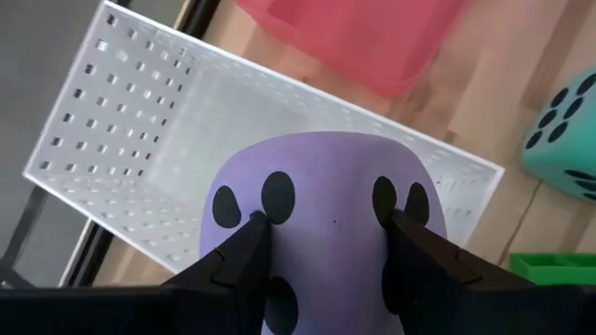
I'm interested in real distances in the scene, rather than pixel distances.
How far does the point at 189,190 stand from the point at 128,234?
0.122 m

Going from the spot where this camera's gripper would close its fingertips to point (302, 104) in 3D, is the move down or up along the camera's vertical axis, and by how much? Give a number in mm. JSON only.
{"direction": "up", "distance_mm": 71}

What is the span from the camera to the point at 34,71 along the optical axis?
3.892ft

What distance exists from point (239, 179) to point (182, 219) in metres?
0.185

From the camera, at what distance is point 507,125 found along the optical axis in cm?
26.2

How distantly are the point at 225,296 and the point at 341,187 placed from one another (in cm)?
4.4

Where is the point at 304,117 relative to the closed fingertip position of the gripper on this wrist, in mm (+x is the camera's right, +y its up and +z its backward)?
(-7, 70, -181)

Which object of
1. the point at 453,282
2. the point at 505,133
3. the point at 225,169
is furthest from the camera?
the point at 505,133

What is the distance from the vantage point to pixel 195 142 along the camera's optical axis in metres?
0.319

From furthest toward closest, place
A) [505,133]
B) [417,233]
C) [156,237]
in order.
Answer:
[505,133] → [156,237] → [417,233]

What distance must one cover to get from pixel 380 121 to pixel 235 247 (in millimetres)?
119

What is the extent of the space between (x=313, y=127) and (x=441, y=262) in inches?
9.17

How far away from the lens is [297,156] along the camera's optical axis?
0.309 ft

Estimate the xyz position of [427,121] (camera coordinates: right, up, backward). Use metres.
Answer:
(0.117, 0.045, -0.277)

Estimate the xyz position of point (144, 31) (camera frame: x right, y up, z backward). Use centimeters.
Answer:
(-12.4, 11.1, -23.7)

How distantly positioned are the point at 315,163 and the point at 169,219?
0.202m

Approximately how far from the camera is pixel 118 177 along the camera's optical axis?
280 millimetres

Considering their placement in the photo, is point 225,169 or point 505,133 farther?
point 505,133

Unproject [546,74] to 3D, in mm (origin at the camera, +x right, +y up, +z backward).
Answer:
(213, 83, -258)

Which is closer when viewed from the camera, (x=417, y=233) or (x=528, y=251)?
(x=417, y=233)

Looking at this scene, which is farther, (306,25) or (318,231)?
(306,25)

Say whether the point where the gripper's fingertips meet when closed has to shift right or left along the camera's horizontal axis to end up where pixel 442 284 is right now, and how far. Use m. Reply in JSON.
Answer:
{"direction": "right", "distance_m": 0.021}

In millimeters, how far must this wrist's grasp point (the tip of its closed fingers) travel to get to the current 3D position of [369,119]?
86

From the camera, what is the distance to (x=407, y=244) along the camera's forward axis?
0.081 metres

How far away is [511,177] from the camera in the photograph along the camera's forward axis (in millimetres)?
258

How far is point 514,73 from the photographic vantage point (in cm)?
26.4

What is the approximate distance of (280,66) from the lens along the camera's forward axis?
1.022 ft
